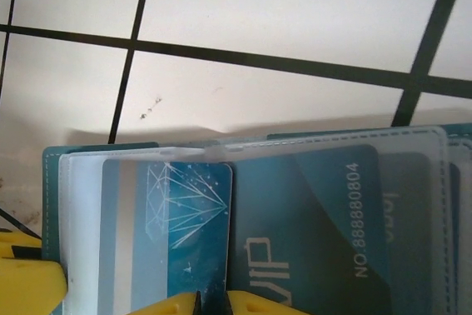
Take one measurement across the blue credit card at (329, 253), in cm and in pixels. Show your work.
True size ≈ 4.0 cm
Opposite edges: (229, 261), (386, 249)
Size in pixels = sqrt((386 - 229)^2 + (261 - 249)^2) = 157 px
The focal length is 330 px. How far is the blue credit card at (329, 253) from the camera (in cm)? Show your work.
Distance from the camera = focal length * true size / size in pixels = 330 * 4.0 / 157 = 8.4 cm
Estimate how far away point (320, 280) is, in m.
0.080
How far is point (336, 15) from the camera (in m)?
0.089
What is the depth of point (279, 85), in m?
0.098
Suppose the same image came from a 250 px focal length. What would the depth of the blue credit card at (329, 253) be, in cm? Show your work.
Distance from the camera = focal length * true size / size in pixels = 250 * 4.0 / 157 = 6.4 cm
